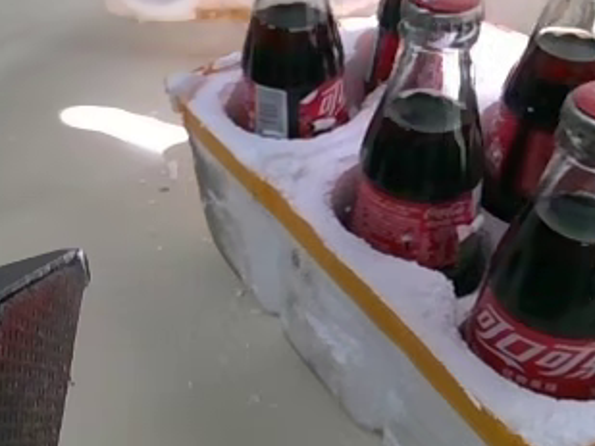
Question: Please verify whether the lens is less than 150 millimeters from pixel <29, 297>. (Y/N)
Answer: Y

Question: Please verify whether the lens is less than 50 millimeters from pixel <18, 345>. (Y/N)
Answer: N

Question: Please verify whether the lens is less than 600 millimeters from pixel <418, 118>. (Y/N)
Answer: Y

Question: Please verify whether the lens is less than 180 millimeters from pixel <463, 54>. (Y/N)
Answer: N

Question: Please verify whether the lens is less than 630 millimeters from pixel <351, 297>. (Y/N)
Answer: Y

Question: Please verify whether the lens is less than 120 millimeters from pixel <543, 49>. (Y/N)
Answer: N

